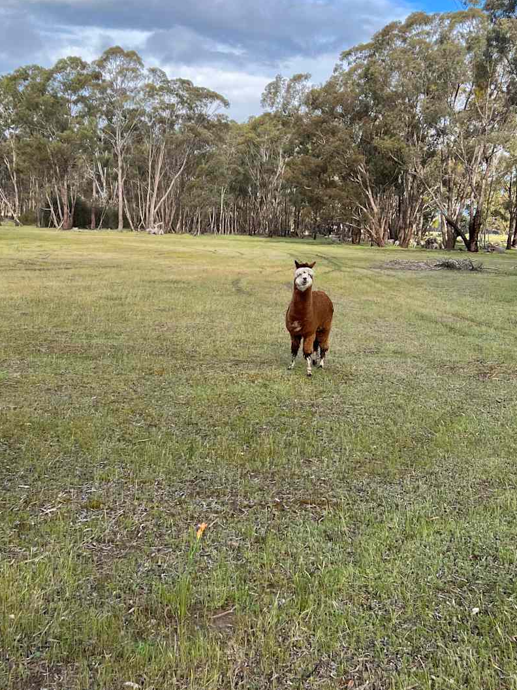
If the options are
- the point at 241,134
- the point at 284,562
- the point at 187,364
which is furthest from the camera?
the point at 241,134

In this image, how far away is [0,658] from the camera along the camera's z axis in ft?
7.40

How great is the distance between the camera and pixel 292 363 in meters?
6.59

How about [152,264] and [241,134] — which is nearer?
[152,264]

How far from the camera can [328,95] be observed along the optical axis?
4022cm

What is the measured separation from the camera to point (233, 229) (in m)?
78.6

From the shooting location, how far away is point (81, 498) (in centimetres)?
351

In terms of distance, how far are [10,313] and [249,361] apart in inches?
173

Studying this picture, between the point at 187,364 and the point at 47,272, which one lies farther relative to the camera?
the point at 47,272

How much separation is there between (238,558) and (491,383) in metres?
4.17

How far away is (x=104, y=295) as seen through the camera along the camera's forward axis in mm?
11588

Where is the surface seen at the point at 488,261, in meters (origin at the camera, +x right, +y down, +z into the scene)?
(10.75, -3.94, 27.76)

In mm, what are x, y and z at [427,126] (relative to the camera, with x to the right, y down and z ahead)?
(10493, -13547, 36654)

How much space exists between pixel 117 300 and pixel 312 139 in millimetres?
36199

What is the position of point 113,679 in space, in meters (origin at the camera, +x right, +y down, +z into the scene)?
(-0.50, 1.16, 2.16)

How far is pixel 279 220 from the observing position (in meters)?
67.9

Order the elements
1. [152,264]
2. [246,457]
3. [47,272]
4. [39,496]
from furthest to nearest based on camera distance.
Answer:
[152,264] > [47,272] > [246,457] > [39,496]

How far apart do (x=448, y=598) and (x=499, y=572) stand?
366 mm

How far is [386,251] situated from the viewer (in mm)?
32431

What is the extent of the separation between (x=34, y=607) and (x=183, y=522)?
92cm

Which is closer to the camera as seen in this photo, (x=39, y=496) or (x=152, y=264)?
(x=39, y=496)

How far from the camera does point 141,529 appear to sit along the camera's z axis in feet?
10.5

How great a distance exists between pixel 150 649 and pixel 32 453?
2.15 metres
